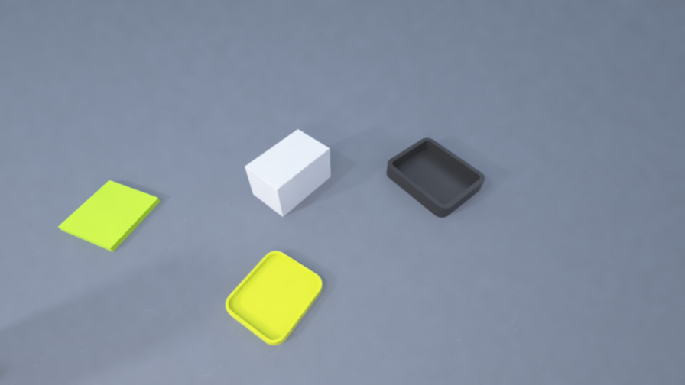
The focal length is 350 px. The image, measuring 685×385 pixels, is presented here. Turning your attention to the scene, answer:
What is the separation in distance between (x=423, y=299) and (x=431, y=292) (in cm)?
1.5

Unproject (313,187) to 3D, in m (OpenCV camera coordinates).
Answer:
(-0.048, -0.008, 0.583)

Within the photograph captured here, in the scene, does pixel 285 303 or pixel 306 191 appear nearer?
pixel 285 303

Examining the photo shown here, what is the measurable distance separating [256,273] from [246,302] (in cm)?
4.3

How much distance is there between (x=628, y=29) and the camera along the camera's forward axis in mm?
956

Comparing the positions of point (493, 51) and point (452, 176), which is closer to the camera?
point (452, 176)

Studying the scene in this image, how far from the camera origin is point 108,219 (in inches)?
21.35

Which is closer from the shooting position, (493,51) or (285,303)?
(285,303)

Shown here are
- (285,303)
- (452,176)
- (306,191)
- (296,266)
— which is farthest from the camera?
(452,176)

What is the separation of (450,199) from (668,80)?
2.164 feet

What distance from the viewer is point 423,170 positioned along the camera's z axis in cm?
61.7

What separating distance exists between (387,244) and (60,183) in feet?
1.831

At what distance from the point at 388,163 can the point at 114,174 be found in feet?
1.556

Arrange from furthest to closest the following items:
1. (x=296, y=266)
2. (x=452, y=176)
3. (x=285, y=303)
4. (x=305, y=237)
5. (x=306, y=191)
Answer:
(x=452, y=176) > (x=306, y=191) > (x=305, y=237) > (x=296, y=266) > (x=285, y=303)

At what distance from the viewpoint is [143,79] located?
802mm

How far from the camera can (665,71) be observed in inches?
32.47

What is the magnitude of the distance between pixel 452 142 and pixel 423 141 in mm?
72

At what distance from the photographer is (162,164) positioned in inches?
24.80

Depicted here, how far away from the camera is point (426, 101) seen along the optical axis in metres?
0.750

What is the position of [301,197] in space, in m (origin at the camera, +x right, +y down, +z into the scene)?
(-0.066, 0.008, 0.570)

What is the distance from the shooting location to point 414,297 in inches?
18.62

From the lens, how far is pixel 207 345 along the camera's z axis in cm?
43.3

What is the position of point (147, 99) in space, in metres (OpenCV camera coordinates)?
(-0.415, -0.197, 0.752)
